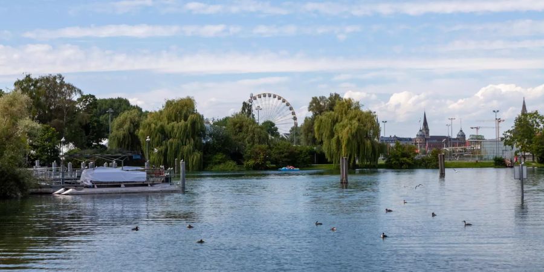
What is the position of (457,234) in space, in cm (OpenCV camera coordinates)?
(785, 415, 2881)

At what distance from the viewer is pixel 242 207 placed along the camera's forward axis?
4294 cm

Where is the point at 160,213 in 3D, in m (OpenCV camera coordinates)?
(-6.38, 4.41, 39.06)

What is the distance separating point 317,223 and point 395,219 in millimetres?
4693

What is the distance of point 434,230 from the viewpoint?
3014 centimetres

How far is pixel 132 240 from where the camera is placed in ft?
92.7

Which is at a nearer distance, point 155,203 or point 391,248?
point 391,248

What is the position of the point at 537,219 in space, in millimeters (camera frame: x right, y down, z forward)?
(13115, 4103, 33688)

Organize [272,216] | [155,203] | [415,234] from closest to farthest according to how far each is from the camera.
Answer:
1. [415,234]
2. [272,216]
3. [155,203]

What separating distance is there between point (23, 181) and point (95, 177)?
739cm

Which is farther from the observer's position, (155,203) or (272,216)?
(155,203)

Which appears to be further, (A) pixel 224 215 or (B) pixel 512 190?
(B) pixel 512 190

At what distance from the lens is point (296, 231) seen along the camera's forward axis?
101 feet

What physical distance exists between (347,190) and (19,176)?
82.7ft

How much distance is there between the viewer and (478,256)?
23594 mm

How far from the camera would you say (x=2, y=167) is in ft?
154

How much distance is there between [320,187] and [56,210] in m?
26.2

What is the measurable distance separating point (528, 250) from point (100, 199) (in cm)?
3236

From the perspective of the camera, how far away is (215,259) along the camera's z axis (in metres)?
24.0

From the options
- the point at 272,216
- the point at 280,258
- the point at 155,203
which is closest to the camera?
the point at 280,258

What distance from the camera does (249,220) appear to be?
115 ft

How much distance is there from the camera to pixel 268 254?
24.8 m

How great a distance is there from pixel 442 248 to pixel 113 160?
48.4 m
